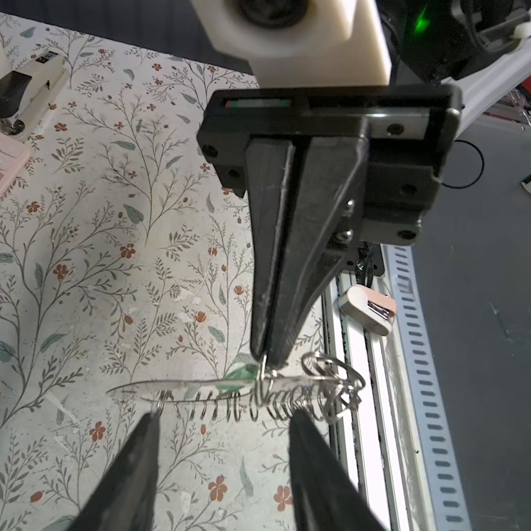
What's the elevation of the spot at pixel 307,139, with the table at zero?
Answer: It's 11 inches up.
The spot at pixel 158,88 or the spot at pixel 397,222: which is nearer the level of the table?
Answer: It's the spot at pixel 158,88.
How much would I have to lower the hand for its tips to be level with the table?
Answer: The tips are 10 inches up.
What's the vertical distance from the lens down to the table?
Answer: It's 14 inches up.
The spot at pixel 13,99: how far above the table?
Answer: Its height is 2 inches.
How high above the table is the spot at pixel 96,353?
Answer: It's 0 inches up.
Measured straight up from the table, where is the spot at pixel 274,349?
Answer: It's 10 inches up.
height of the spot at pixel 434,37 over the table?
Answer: Its height is 11 inches.
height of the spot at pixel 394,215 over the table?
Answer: Its height is 10 inches.
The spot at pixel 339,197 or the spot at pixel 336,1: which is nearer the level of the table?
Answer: The spot at pixel 339,197 is lower.
